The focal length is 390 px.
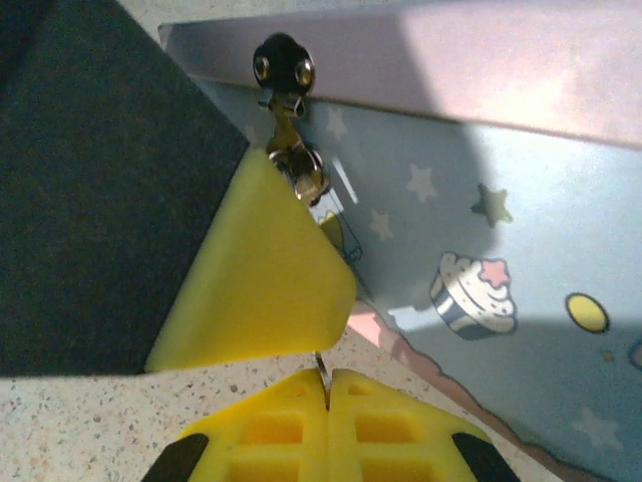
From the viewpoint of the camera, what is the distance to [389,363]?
17.0 centimetres

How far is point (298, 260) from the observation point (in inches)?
2.62

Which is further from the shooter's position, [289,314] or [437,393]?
[437,393]

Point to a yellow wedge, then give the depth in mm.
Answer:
(256, 272), 60 mm

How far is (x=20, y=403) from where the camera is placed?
0.669ft

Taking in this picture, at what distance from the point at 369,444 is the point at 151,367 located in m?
0.034

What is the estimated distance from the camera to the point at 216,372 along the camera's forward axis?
187 mm

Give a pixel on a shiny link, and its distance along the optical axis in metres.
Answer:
(303, 169), 0.093 metres

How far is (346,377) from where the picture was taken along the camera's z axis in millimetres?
85

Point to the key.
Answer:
(320, 360)

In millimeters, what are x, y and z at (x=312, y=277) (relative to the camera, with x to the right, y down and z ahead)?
(-2, 6, 70)

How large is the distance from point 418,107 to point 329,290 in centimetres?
3.6

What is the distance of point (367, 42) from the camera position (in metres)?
0.066

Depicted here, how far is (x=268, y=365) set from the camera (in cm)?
18.3

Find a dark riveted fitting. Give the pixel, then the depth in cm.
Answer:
[283,67], 8.3 cm

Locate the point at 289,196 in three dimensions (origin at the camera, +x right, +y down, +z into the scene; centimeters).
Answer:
(-0.5, -0.8, 6.3)

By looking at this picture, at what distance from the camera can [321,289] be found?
7.3cm

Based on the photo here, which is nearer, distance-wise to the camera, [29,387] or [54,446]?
[54,446]

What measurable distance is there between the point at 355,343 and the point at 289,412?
0.363 feet

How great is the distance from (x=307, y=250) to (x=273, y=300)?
0.035 ft

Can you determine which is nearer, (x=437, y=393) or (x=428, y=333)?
(x=428, y=333)
